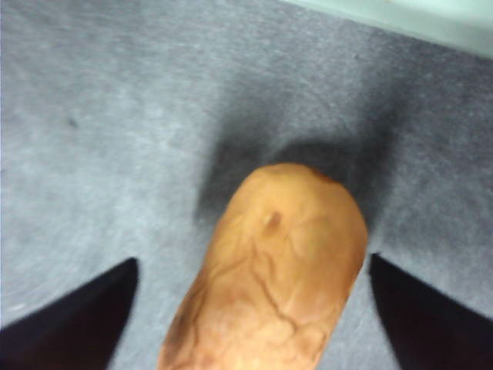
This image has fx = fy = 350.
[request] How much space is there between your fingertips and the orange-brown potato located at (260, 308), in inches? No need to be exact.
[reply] The orange-brown potato located at (260, 308) is located 1 in from the end effector's fingertips.
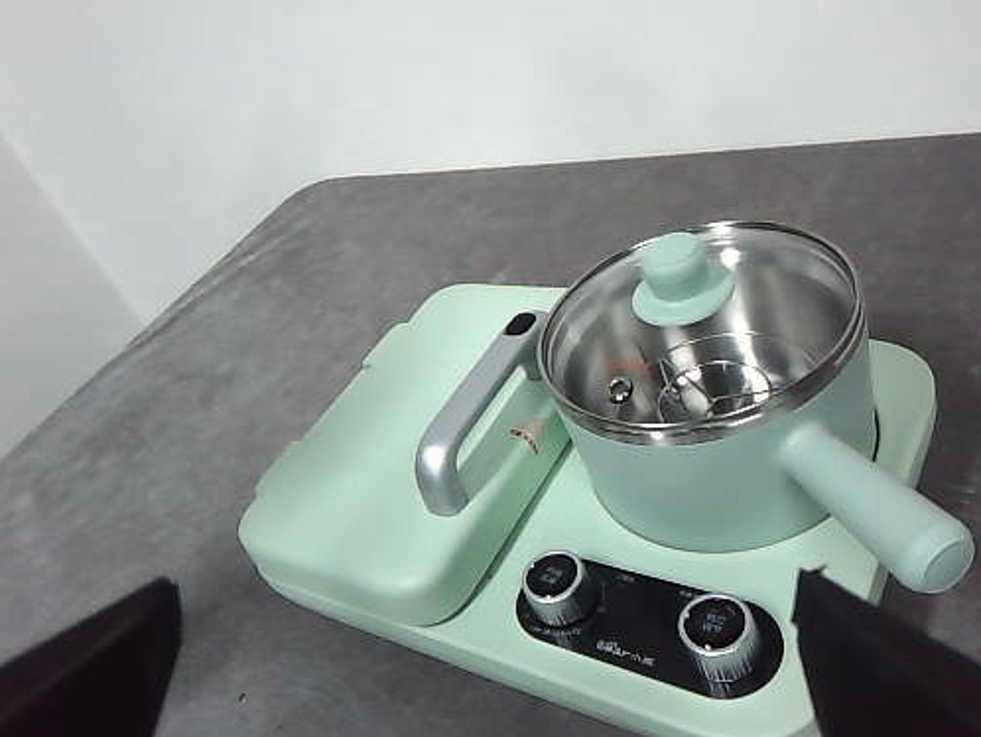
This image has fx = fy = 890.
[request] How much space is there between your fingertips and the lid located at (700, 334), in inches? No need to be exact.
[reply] The lid located at (700, 334) is located 13 in from the end effector's fingertips.
